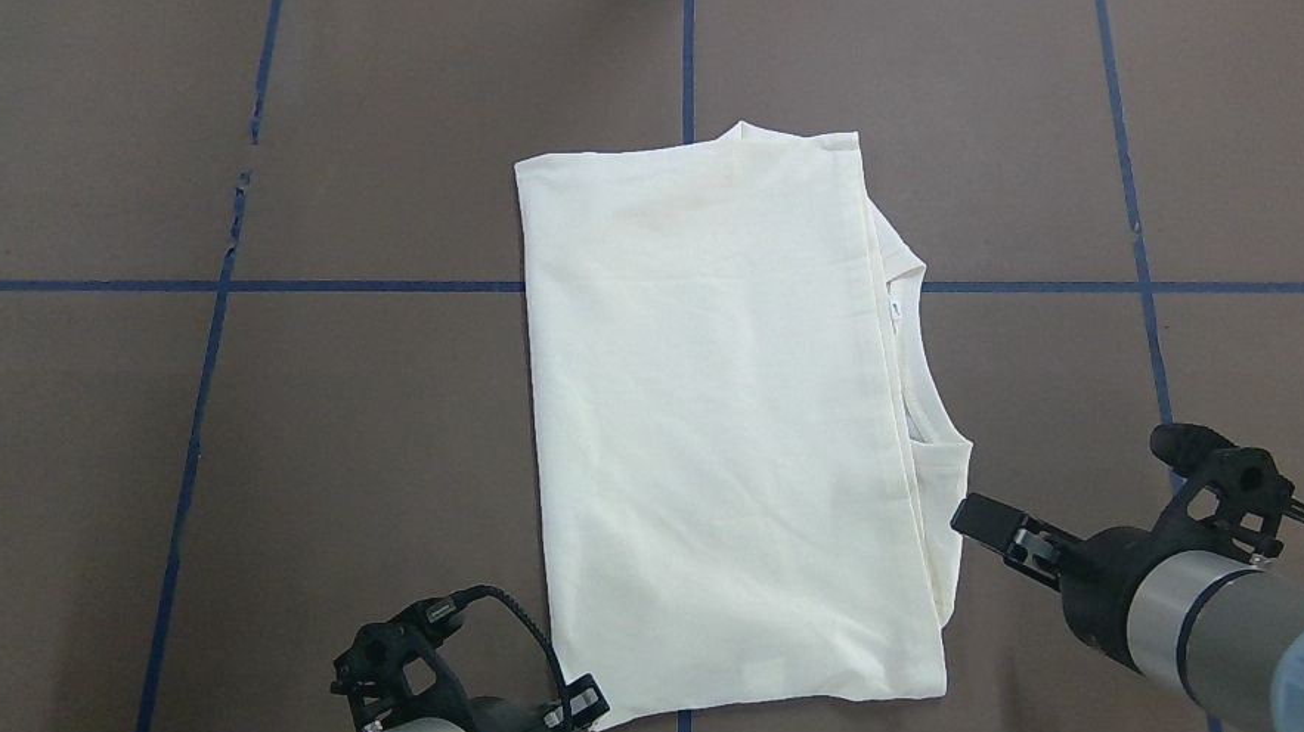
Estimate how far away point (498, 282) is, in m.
0.90
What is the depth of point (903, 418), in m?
0.85
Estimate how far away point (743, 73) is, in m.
0.98
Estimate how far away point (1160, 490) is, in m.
0.84
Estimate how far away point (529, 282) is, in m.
0.89
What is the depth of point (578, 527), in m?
0.81
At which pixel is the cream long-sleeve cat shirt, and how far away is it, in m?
(752, 492), 0.823 m
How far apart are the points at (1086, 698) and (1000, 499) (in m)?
0.16
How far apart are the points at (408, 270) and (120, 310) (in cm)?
24.8
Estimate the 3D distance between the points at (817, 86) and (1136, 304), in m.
0.35
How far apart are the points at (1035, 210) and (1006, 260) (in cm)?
6.3
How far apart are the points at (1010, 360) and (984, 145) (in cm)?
21.5
